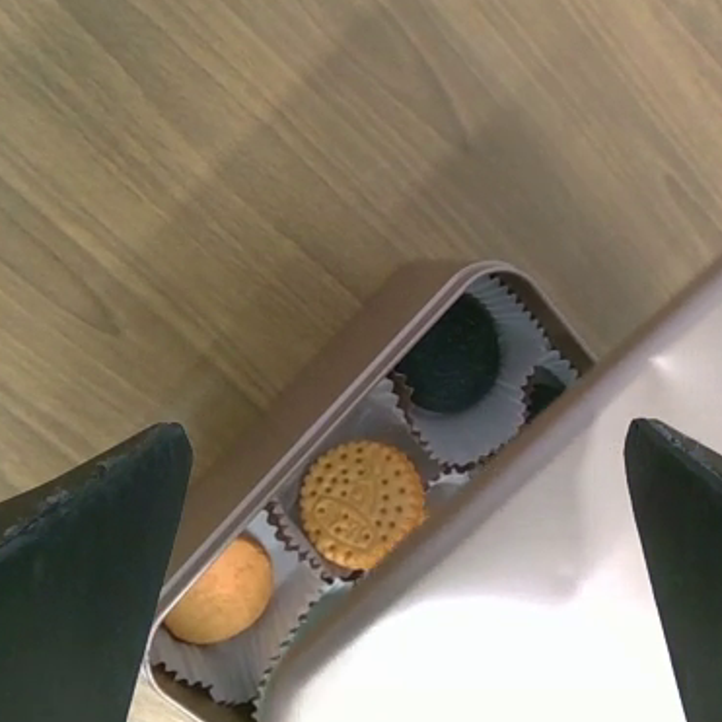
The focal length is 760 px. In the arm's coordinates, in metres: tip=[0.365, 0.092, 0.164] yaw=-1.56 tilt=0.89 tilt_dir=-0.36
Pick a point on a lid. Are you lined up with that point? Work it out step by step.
Lid: at (491, 676)
Going straight down, the gripper lands at: (246, 372)
Offset right in the picture ≈ 0.022 m
Offset up in the picture ≈ -0.054 m
Picture right, in the arm's axes = (cos(yaw), sin(yaw)) = (cos(-1.56), sin(-1.56)) = (0.011, -1.000)
Picture up, in the arm's axes = (-sin(yaw), cos(yaw)) = (1.000, 0.011)
Move = offset right × picture right + offset up × picture up = 0.022 × (0.011, -1.000) + (-0.054) × (1.000, 0.011) = (-0.054, -0.023) m
Goal = tip + move = (0.365, 0.092) + (-0.054, -0.023) = (0.311, 0.069) m
Distance to move = √((-0.054)² + (-0.023)²) = 0.059 m
Lined up (within 0.02 m)? 0.059 ≥ 0.02, so no
